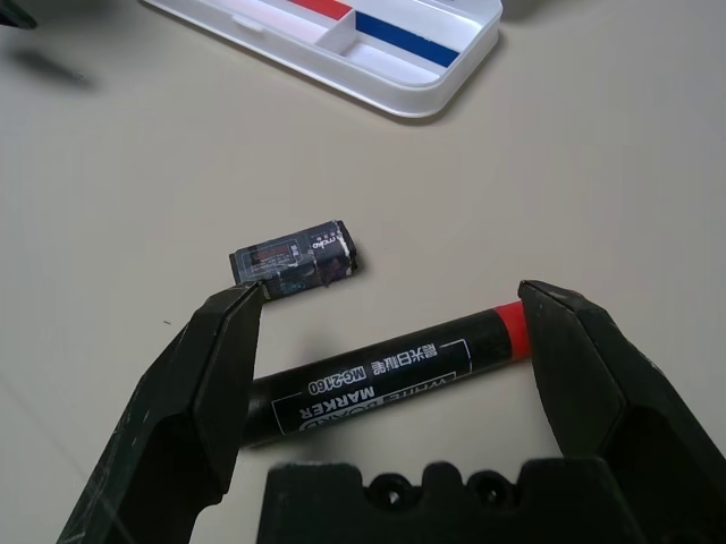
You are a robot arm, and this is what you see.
depth reading for the marker at pixel (380, 380): 13 cm
the surface at (562, 304) or the surface at (622, 424) farther away: the surface at (562, 304)
line length the surface at (487, 129) to the marker at pixel (380, 380): 13 cm
farther of the surface at (193, 385) and the surface at (487, 129): the surface at (487, 129)
depth to the surface at (70, 126): 20 cm
distance the surface at (403, 252) to the surface at (622, 424): 10 cm
the surface at (403, 252) camera depth: 17 cm
